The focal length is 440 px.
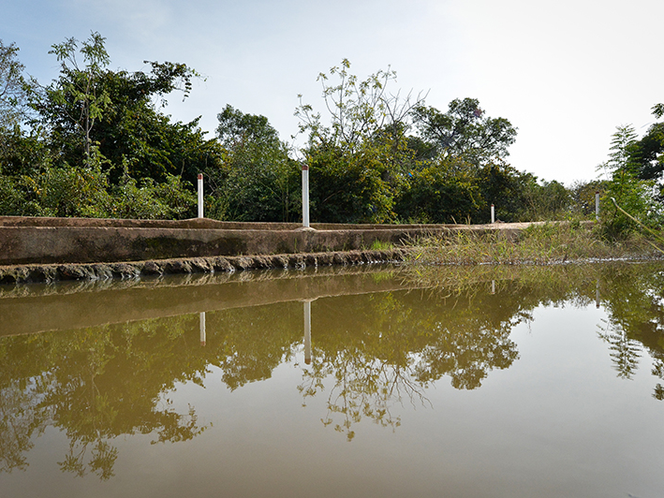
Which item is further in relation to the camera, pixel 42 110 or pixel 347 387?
pixel 42 110

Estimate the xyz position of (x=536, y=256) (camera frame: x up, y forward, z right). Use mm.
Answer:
(-92, 5170, 2363)

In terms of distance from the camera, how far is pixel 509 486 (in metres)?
0.72

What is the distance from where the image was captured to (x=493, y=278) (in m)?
3.63

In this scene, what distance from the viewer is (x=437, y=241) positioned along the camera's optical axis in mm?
5562

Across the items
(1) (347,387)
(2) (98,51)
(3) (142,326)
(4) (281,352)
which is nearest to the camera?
(1) (347,387)

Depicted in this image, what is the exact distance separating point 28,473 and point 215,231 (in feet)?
12.8

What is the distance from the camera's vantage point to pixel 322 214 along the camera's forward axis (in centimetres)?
871

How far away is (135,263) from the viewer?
12.7ft

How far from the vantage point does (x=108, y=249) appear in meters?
3.88

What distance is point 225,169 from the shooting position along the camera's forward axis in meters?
10.8

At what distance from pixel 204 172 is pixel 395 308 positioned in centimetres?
913

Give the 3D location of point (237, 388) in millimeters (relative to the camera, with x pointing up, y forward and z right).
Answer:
(-379, 1197, -256)

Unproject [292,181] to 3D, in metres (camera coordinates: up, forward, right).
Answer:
(1.28, 8.37, -0.74)

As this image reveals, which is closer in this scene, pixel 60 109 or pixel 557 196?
pixel 60 109

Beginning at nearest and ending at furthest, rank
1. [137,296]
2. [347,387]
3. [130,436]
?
[130,436] → [347,387] → [137,296]

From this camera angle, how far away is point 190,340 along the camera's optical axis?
5.67 feet

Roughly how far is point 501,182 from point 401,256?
31.6ft

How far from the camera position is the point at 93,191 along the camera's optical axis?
6134 millimetres

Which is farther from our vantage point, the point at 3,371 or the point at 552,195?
the point at 552,195

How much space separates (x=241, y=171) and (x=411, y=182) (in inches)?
189

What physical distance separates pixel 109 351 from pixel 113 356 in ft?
0.24

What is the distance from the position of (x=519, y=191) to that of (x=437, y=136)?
13.2 metres
